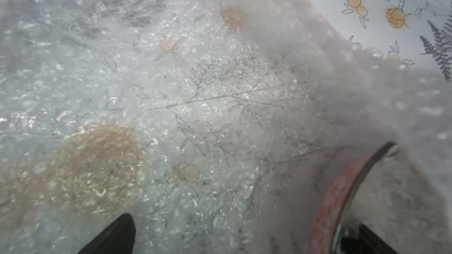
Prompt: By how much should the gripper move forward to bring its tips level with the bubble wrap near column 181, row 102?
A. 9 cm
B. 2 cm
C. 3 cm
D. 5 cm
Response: D

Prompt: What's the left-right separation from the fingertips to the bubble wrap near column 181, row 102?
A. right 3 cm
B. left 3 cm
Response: B

